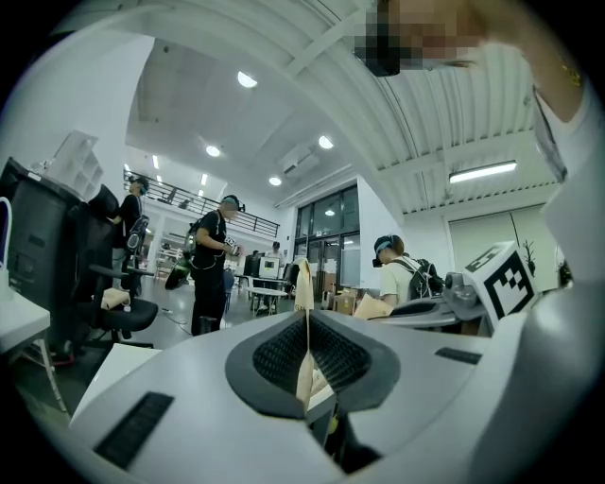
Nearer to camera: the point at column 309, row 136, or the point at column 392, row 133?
the point at column 392, row 133
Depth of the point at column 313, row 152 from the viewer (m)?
4.95m
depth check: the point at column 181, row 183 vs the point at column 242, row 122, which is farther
the point at column 181, row 183
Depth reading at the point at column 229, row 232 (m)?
5.81m
